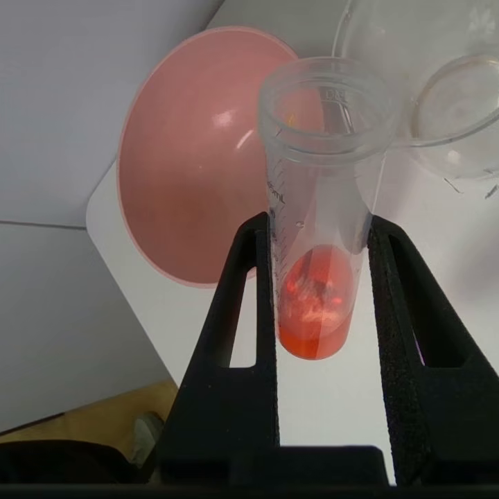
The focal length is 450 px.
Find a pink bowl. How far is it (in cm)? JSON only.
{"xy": [193, 153], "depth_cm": 31.9}
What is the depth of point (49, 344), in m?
0.562
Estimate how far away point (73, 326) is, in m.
0.565
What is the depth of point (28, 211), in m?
0.387
